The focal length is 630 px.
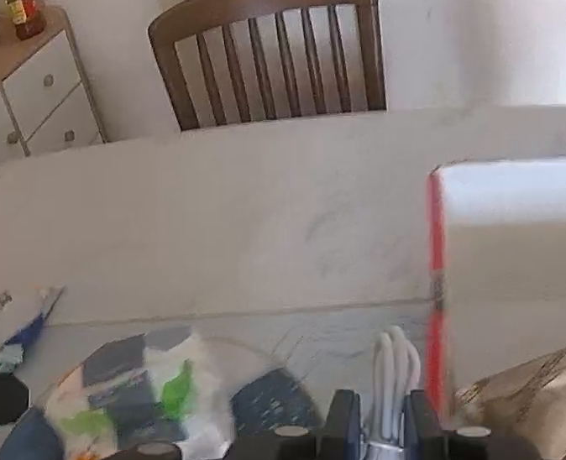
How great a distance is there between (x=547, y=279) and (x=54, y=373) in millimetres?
366

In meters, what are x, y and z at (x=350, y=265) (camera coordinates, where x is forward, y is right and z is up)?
(0.473, 0.051, -0.027)

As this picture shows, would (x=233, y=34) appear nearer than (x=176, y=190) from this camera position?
No

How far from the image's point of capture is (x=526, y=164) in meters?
0.344

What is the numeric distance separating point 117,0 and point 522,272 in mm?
1151

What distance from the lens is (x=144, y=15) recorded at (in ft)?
4.208

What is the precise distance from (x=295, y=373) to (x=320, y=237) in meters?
0.142

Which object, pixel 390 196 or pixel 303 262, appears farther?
pixel 390 196

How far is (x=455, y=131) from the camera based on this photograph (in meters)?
0.602

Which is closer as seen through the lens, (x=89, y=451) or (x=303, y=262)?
(x=89, y=451)

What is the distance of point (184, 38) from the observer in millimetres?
1175

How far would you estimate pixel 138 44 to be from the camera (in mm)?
1325

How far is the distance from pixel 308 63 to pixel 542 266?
0.958 meters

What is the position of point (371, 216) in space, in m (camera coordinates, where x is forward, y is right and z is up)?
(0.518, 0.073, 0.012)

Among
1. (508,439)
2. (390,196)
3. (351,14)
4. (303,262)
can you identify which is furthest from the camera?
(351,14)

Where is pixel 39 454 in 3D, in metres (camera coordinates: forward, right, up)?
(0.388, -0.172, -0.149)

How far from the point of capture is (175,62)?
47.05 inches

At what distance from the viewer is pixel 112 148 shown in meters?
0.737

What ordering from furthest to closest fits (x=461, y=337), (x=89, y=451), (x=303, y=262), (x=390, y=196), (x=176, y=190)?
(x=176, y=190)
(x=390, y=196)
(x=303, y=262)
(x=461, y=337)
(x=89, y=451)

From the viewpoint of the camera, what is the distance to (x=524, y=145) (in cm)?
55.8

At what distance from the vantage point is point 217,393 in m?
0.358

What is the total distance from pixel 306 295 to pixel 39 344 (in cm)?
22.4

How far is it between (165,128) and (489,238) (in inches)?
45.97
